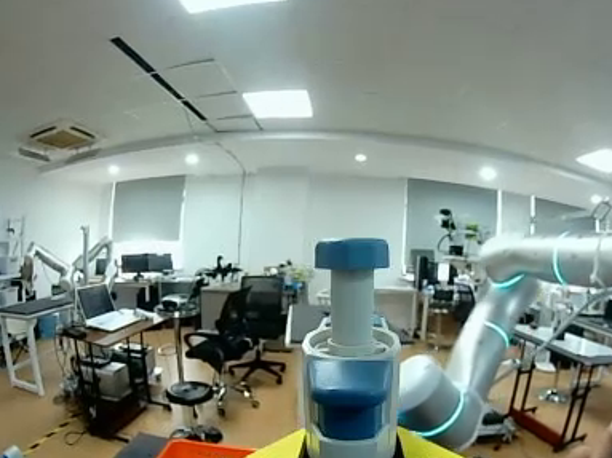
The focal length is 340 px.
Query: How much distance separates the camera from pixel (446,181)? [feet] Number only.
Result: 17.0
Query: How much distance separates the camera from pixel (555,430)? [feet] Number only.
Result: 5.6
Query: How much distance separates the camera from pixel (141,297)? [feet] Number only.
Result: 16.1
Query: How much distance separates the camera from pixel (202,256)? [feet] Number only.
Result: 17.8
Query: How much distance separates the camera from pixel (470,364)? [feet] Number only.
Result: 1.6
